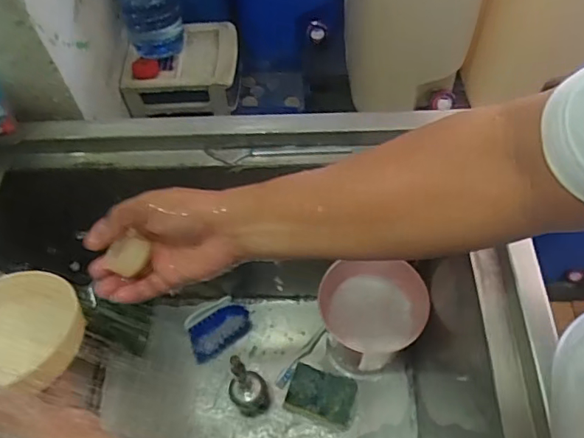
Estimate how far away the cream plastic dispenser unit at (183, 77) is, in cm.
79.9
